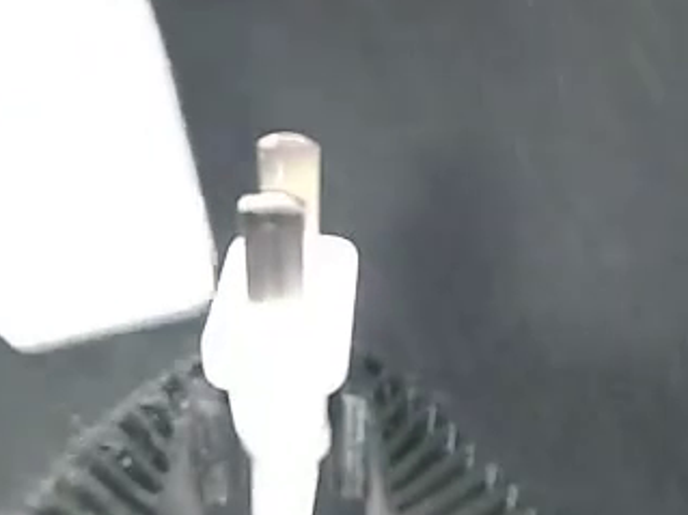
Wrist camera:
(1) Actual length of the metal prong at (272, 216), please.
Solution: 1.3 cm, roughly.
